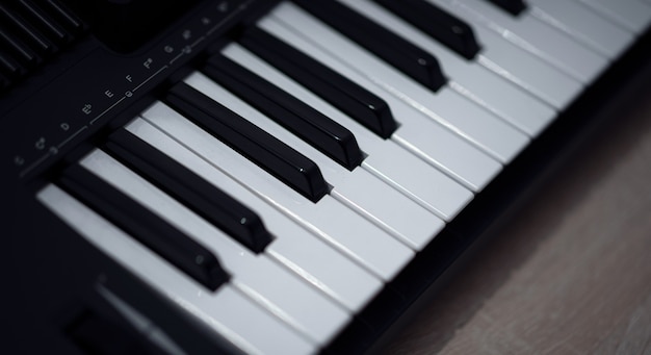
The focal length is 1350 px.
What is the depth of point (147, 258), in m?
0.56
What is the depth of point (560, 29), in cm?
68.2
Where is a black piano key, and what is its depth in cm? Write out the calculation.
Pixel: (145, 226)
Edges: (63, 172), (226, 280)
Span in pixels = √((226 − 63)² + (280 − 172)²) = 196 px
Actual span ≈ 8.1 cm
Distance = focal length × actual span / span in pixels = 1350 × 8.1 / 196 = 55.8 cm
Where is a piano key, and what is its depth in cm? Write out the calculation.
Pixel: (289, 200)
Edges: (146, 110), (401, 267)
Span in pixels = √((401 − 146)² + (267 − 110)²) = 299 px
Actual span ≈ 12.9 cm
Distance = focal length × actual span / span in pixels = 1350 × 12.9 / 299 = 58.2 cm
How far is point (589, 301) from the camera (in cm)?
62.7
